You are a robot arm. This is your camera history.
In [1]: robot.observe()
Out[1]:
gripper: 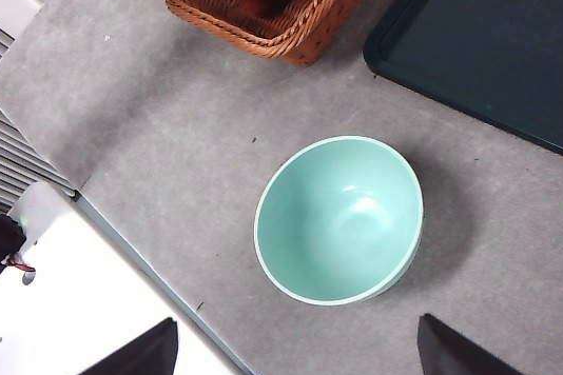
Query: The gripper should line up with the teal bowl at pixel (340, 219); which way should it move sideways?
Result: Right.
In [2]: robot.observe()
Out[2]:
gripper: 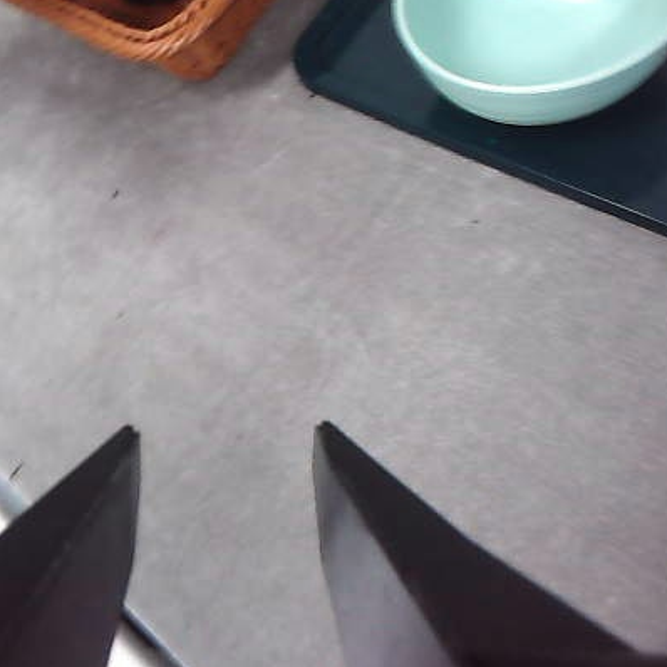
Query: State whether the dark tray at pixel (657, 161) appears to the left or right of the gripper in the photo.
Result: Right.
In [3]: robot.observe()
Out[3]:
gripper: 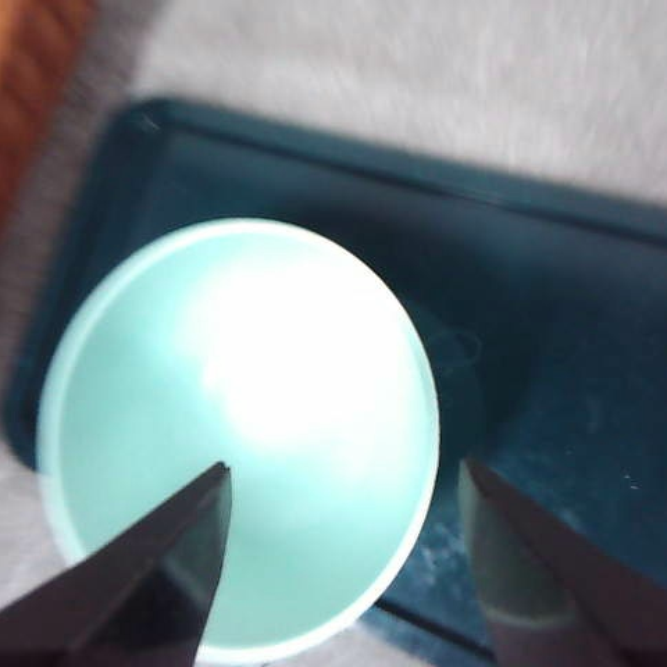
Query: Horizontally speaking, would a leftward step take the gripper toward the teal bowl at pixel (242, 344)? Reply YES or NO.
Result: YES.
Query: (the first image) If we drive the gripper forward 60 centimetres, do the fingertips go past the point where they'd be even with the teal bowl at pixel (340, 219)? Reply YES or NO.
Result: YES.
